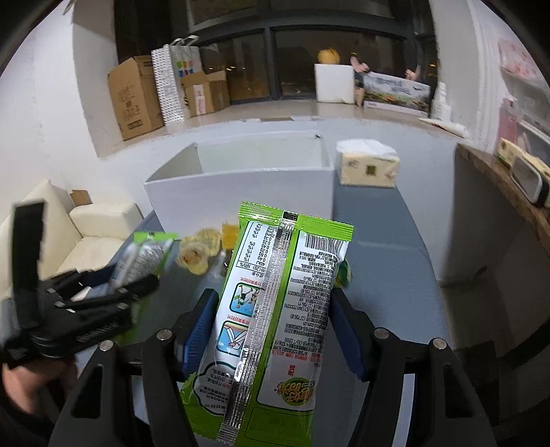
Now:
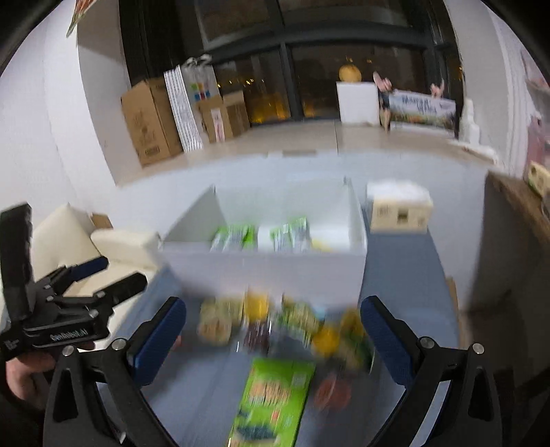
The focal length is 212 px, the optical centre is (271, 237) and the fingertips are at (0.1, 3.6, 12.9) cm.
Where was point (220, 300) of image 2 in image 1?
[198, 231]
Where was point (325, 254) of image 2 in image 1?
[296, 170]
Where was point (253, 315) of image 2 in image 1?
[229, 247]
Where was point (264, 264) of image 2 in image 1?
[239, 186]
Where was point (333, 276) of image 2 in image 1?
[304, 196]
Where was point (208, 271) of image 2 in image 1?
[187, 203]
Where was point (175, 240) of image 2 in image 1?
[159, 178]
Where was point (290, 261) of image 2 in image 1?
[263, 179]
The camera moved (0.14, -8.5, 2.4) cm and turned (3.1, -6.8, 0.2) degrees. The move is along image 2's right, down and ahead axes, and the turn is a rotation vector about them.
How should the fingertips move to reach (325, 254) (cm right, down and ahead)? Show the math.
Same point in image 1: (296, 170)
Lens distortion: small
Without the rotation = (296, 170) rotated by (-3.1, 6.8, -0.2) degrees = (321, 181)
Disparity in y = 181 - 254 = -73 px
Pixels from centre = 181 - 237 = -56 px
Depth = (focal length * move down - pixels from centre * move ahead) / disparity = (212 * (-8.5) - (-56) * 2.4) / (-73) = (-1802 - (-134.4)) / (-73) = -1667.6 / (-73) = 22.8 cm
Right of the camera ≈ 6.1 cm
Down from the camera ≈ 1.8 cm
Offset = (right, down, depth) - fingertips = (6.1, 1.8, 22.8) - (0.1, 3.6, 12.9) = (6.0, -1.8, 9.9) cm
If I closed now, would that point be between the fingertips? no
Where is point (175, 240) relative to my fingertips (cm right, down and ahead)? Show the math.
Same point in image 1: (159, 178)
Lens distortion: too large to triangulate
Estimated depth ≈ 32.1 cm
Right of the camera ≈ -15.6 cm
Down from the camera ≈ 0.5 cm
Offset = (right, down, depth) - fingertips = (-15.6, 0.5, 32.1) - (0.1, 3.6, 12.9) = (-15.7, -3.1, 19.2) cm
If I closed now, would that point be between the fingertips? no
